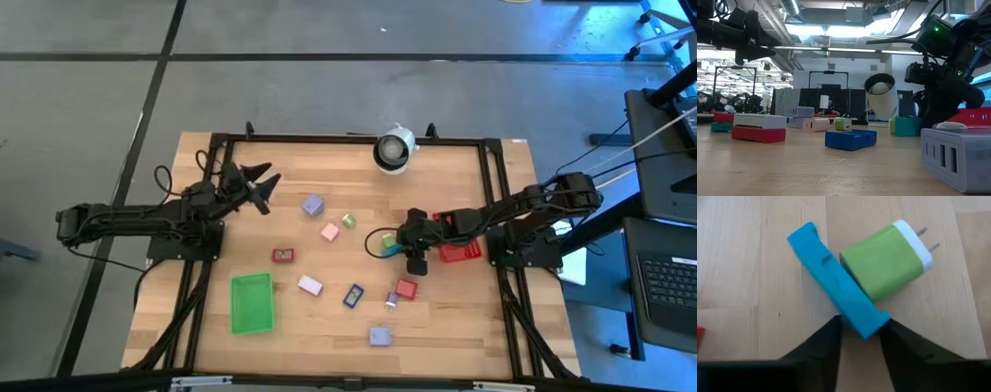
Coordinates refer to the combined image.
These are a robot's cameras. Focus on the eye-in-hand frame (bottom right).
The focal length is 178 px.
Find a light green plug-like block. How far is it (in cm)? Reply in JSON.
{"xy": [886, 260], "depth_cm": 8.4}
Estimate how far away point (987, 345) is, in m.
0.108
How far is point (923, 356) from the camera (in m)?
0.059
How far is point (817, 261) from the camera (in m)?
0.082
